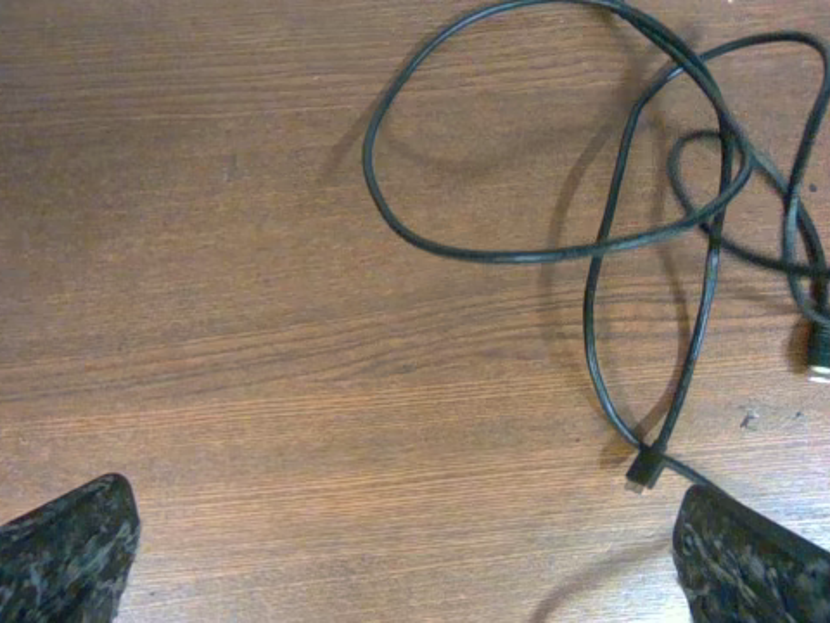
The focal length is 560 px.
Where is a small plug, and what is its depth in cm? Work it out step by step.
Pixel: (822, 336)
Opposite edges: (821, 324), (821, 381)
Span in the image = 381 - 324 = 57 px
Physical span ≈ 3.4 cm
Distance from the camera = focal length · physical span / span in the image = 560 · 3.4 / 57 = 33.4 cm
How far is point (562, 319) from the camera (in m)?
0.336
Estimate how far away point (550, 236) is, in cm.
34.4
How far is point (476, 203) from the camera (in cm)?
34.6
